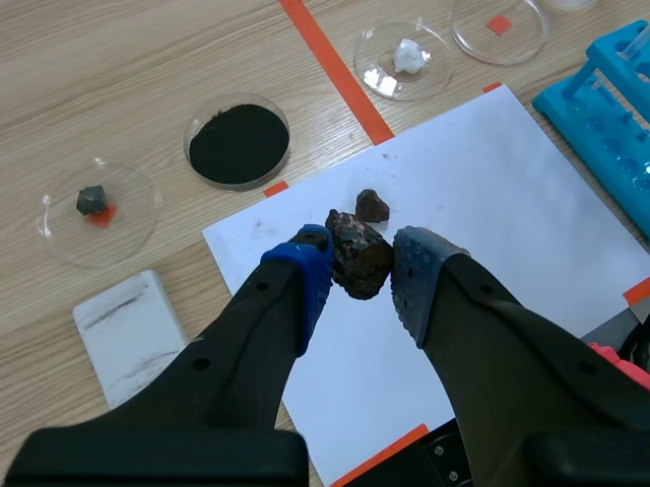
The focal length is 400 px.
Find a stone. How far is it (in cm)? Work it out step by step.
Location: (91, 200)
Edges: (88, 186), (94, 214)
Apparent size = sqrt((94 - 88)^2 + (214 - 186)^2) = 29 px
Physical size ≈ 2.2 cm
Depth = focal length * physical size / apparent size = 400 * 2.2 / 29 = 30.3 cm
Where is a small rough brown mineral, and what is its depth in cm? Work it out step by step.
Location: (362, 253)
Edges: (356, 218), (369, 299)
Apparent size = sqrt((369 - 356)^2 + (299 - 218)^2) = 82 px
Physical size ≈ 2.8 cm
Depth = focal length * physical size / apparent size = 400 * 2.8 / 82 = 13.7 cm
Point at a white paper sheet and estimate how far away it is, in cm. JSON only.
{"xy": [477, 175], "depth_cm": 32.7}
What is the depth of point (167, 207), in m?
0.316
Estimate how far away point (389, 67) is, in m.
0.361
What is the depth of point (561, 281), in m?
0.299
